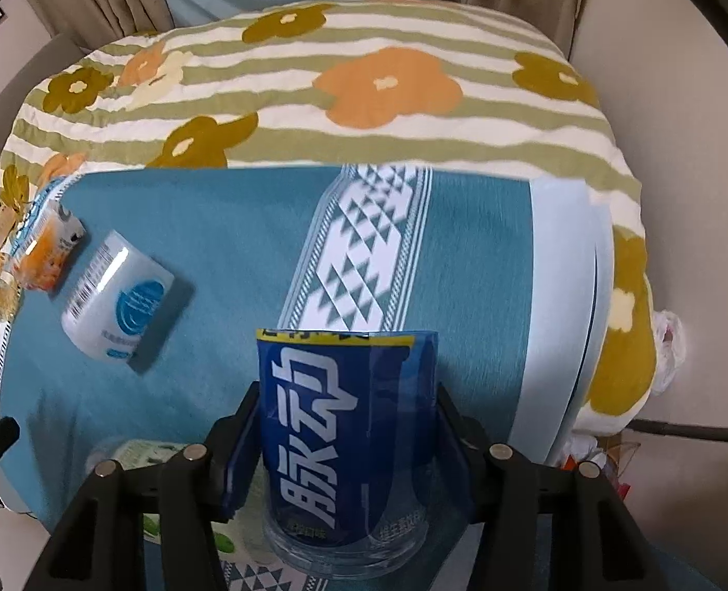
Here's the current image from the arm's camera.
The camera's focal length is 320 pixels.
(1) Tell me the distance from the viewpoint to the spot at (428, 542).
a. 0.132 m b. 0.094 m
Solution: a.
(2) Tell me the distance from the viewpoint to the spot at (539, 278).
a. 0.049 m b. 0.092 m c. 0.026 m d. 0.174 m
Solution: d.
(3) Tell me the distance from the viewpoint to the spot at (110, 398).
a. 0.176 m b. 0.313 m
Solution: a.
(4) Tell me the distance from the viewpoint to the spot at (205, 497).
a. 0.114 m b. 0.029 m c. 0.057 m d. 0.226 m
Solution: c.
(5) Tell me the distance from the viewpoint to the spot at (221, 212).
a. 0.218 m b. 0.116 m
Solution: a.
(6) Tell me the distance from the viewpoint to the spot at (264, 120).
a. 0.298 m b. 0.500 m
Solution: b.
